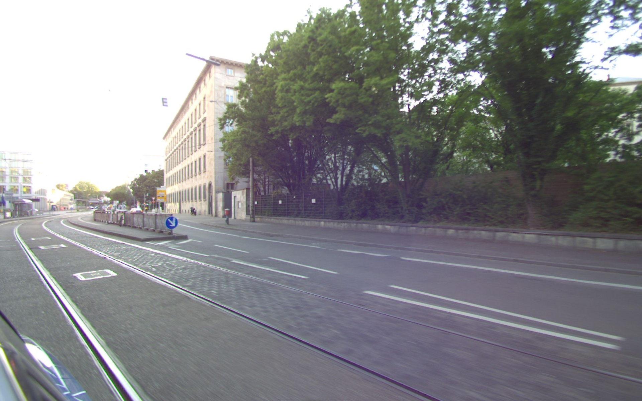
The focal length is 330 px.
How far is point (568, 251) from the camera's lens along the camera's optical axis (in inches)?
424

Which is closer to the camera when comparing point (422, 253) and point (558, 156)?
point (422, 253)

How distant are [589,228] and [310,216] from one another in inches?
635

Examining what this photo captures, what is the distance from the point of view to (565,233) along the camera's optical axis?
11055mm

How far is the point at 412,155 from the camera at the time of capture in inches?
662

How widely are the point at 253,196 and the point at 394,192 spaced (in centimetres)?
1304

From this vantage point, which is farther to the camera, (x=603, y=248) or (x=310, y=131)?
(x=310, y=131)

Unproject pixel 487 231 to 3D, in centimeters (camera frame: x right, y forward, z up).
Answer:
(669, 1304, -123)

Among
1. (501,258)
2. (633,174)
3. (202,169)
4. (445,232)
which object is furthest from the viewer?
(202,169)

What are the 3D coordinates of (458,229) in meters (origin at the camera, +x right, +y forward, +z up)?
(5.98, 14.01, -1.23)

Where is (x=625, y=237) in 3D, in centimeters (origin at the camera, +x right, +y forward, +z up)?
(917, 989, -109)

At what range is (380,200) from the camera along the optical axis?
884 inches

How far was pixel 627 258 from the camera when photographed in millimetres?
9352

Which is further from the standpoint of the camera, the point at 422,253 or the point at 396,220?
the point at 396,220

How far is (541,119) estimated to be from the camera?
11029 millimetres

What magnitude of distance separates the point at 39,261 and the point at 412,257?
447 inches

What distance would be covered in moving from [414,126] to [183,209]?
56857mm

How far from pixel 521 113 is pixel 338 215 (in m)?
12.0

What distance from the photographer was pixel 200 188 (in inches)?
1980

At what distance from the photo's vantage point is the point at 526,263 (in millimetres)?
9326

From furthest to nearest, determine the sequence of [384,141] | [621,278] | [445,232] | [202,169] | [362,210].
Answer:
[202,169], [362,210], [384,141], [445,232], [621,278]

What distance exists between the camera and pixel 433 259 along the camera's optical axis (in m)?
10.4

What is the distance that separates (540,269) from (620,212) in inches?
173
